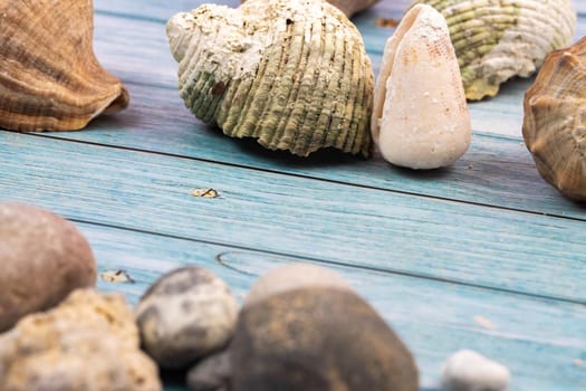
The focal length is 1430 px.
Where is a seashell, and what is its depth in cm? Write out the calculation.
Location: (420, 95)
Edge pixels: (419, 5), (422, 168)
Size in pixels = √((422 − 419)² + (168 − 5)²) = 163 px
True size ≈ 4.2 cm
Depth = focal length × true size / size in pixels = 1430 × 4.2 / 163 = 36.8 cm
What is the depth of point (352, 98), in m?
0.380
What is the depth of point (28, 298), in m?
0.285
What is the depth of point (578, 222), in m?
0.361
